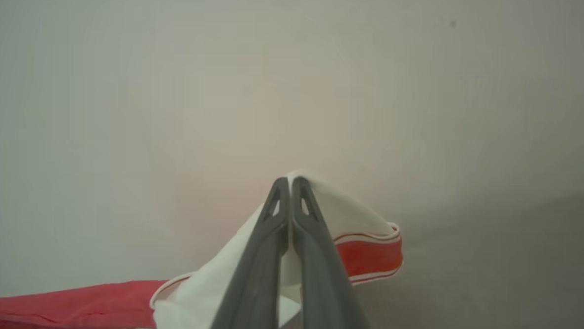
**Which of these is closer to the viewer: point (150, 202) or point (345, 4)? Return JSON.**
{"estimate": "point (345, 4)"}

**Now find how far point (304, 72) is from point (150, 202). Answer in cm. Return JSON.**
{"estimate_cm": 38.1}

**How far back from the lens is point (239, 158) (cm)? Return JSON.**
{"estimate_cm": 43.3}

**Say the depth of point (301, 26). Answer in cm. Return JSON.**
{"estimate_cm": 33.2}

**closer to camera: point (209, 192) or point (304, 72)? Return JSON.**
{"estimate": "point (304, 72)"}

